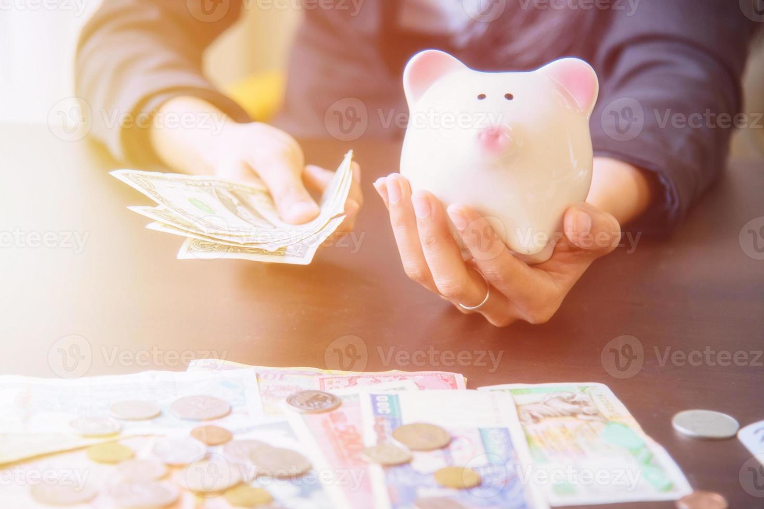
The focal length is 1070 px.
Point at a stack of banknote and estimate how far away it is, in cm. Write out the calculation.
Pixel: (235, 215)
Edge pixels: (130, 208), (336, 227)
Size in the image = sqrt((336 - 130)**2 + (227 - 208)**2) = 207 px
Actual size ~ 11.5 cm
Distance from the camera = focal length * actual size / size in the image = 1070 * 11.5 / 207 = 59.4 cm
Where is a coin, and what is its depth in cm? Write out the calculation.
Pixel: (705, 424)
Edge pixels: (671, 421), (739, 428)
Size in the image = sqrt((739 - 671)**2 + (428 - 421)**2) = 68 px
Actual size ~ 2.8 cm
Distance from the camera = focal length * actual size / size in the image = 1070 * 2.8 / 68 = 44.1 cm
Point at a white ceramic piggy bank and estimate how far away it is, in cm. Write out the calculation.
Pixel: (501, 143)
Edge pixels: (403, 77), (585, 198)
Size in the image = sqrt((585 - 403)**2 + (198 - 77)**2) = 219 px
Actual size ~ 10.0 cm
Distance from the camera = focal length * actual size / size in the image = 1070 * 10.0 / 219 = 48.9 cm
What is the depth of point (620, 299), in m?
0.575
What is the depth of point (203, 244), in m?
0.585
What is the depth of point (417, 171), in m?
0.503
